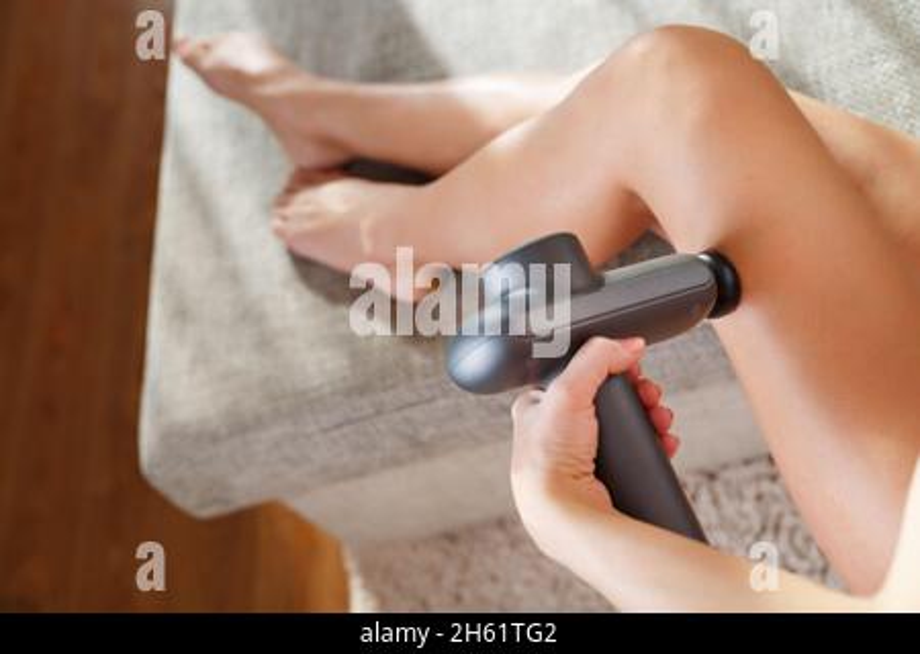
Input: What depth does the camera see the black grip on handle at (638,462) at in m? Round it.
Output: The z-distance from the camera to the black grip on handle at (638,462) is 1.2 m.
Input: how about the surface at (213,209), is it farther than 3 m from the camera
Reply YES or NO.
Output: NO
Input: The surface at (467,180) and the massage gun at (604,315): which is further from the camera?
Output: Of the surface at (467,180) and the massage gun at (604,315), the one sitting further away is the surface at (467,180).
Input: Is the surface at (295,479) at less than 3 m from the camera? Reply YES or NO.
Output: YES
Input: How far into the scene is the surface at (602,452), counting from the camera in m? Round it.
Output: Along the camera's viewing axis, the surface at (602,452) is 1.2 m out.
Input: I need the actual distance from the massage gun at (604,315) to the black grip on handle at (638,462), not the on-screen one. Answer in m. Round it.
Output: Measured point to point, the massage gun at (604,315) and the black grip on handle at (638,462) are 0.1 m apart.
